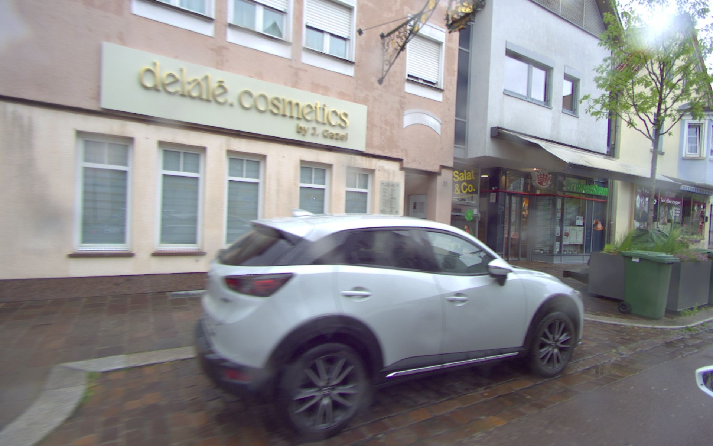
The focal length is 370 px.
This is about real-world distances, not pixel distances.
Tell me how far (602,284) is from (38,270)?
9940mm

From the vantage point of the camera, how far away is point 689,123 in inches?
646

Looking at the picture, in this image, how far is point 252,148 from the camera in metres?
7.18

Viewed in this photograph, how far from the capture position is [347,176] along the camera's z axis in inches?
335

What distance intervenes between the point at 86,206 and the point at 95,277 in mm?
1103

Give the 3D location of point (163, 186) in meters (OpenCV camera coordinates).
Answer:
(-3.50, -0.68, 6.55)

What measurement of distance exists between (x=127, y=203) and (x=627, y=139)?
16.5m

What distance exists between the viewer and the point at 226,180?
23.3 ft

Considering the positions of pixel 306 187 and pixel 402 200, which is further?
pixel 402 200

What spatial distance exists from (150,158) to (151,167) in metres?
0.13

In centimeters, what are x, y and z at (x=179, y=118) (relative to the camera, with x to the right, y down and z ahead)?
(-316, -180, 644)

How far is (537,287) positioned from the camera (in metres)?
3.60

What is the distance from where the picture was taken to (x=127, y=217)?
20.3 ft

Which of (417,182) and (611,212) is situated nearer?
(417,182)

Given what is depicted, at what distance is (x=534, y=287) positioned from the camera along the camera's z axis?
3605 mm

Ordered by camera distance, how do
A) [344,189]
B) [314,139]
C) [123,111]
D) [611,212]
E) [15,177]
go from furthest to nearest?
[611,212]
[344,189]
[314,139]
[123,111]
[15,177]

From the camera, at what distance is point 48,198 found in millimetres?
5542

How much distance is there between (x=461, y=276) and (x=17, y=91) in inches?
262

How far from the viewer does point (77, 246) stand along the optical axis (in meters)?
5.88

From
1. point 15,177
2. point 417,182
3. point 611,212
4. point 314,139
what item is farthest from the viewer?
point 611,212

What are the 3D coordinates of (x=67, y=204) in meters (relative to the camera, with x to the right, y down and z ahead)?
(-4.52, -0.32, 5.66)

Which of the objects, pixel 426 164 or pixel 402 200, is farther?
pixel 402 200

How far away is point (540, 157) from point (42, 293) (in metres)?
12.2
